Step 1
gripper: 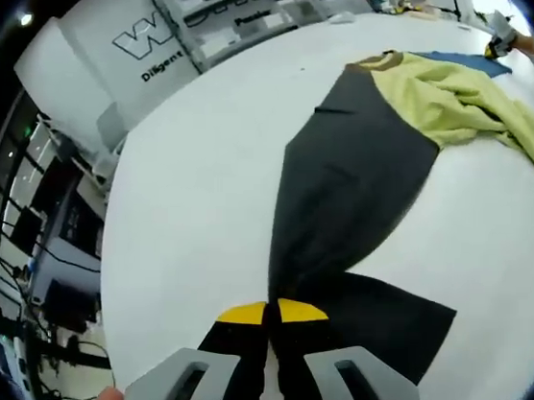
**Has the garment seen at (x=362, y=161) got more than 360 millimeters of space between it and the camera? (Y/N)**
N

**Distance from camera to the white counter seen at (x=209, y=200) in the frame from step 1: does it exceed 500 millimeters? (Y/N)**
N

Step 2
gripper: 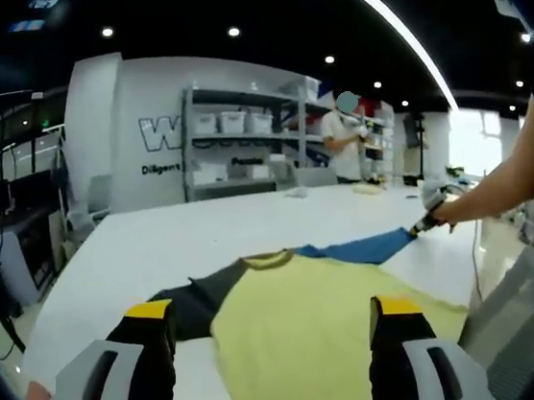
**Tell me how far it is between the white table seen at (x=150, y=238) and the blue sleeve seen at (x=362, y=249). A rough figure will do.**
They're about 630 millimeters apart.

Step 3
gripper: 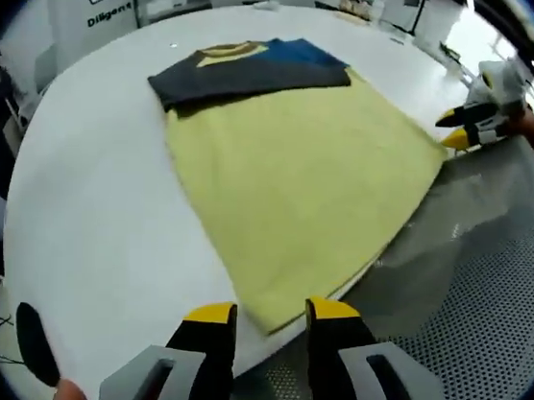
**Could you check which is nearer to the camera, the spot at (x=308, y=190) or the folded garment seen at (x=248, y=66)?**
Should be the spot at (x=308, y=190).

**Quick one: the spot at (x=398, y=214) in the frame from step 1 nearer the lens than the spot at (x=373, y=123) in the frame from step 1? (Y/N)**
Y

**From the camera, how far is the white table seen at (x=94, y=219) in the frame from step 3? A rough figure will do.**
148 millimeters, roughly.

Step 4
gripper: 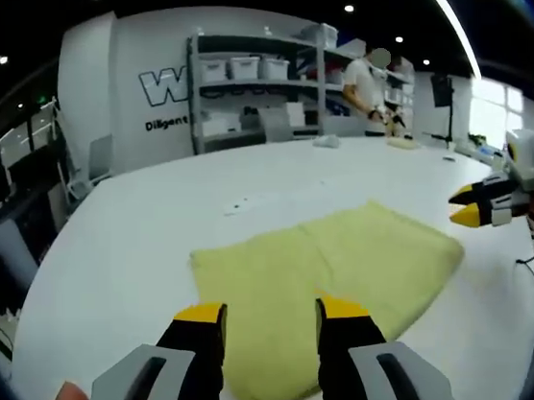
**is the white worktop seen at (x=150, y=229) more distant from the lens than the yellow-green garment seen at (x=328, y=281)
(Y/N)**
Y

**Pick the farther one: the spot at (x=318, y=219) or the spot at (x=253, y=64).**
The spot at (x=253, y=64) is the more distant one.

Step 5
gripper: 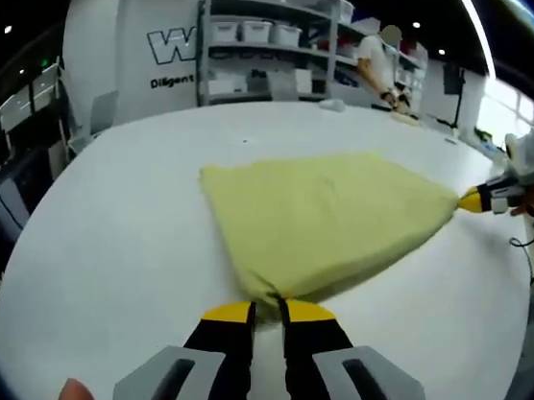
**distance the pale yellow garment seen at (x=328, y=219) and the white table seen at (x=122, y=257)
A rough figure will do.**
Around 207 millimeters.

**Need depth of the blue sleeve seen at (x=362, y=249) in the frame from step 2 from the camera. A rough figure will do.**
The blue sleeve seen at (x=362, y=249) in the frame from step 2 sits about 473 millimeters away.

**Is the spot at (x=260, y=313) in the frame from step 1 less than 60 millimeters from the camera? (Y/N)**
N

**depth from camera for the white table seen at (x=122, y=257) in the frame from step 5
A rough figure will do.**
Close to 157 millimeters.

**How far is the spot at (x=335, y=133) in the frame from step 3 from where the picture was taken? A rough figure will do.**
221 millimeters.

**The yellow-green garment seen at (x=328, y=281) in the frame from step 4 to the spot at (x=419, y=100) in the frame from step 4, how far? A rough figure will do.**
They're about 5724 millimeters apart.

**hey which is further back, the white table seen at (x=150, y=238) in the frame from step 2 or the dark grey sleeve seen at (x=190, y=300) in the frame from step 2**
It's the white table.

